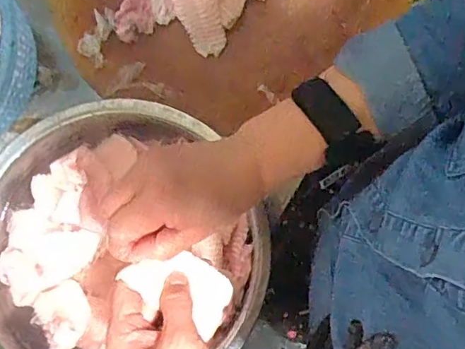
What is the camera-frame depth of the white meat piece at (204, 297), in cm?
38.9
